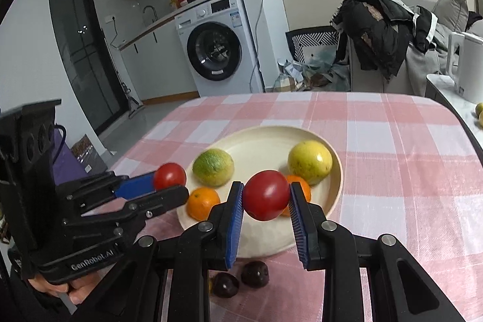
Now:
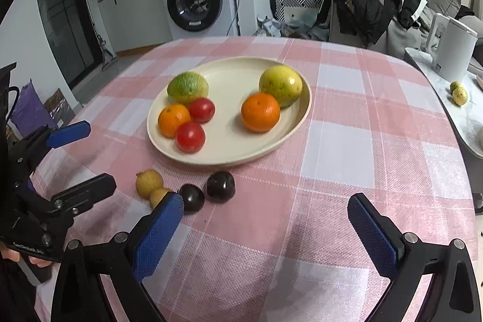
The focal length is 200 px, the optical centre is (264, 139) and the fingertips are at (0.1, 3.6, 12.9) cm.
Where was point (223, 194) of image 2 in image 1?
[257, 283]
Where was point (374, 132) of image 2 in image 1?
[407, 199]
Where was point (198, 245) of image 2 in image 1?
out of view
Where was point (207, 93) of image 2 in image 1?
[232, 169]
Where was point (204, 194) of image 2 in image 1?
[238, 281]
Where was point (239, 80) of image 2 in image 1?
[266, 150]
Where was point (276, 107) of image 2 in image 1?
[306, 189]
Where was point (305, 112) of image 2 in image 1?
[338, 192]
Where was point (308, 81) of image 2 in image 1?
[337, 148]
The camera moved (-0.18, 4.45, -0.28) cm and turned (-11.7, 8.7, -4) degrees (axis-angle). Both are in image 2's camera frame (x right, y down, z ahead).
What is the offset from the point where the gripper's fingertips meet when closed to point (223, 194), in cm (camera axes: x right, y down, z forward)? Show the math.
Match in image 1: (257, 283)
Lens distortion: too large to triangulate
Depth ≈ 15.4 cm
Right of the camera ≈ -3.3 cm
Down from the camera ≈ 4.4 cm
Offset = (right, down, depth) - fingertips = (-3.3, 4.4, 15.4) - (0.1, 3.6, 12.9) = (-3.4, 0.8, 2.5) cm
Between the fingers? no
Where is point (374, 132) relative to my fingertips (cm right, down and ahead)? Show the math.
Match in image 1: (407, 199)
Lens distortion: too large to triangulate
Depth ≈ 20.4 cm
Right of the camera ≈ 12.5 cm
Down from the camera ≈ -0.8 cm
Offset = (right, down, depth) - fingertips = (12.5, -0.8, 20.4) - (0.1, 3.6, 12.9) = (12.4, -4.4, 7.5) cm
Between the fingers? no
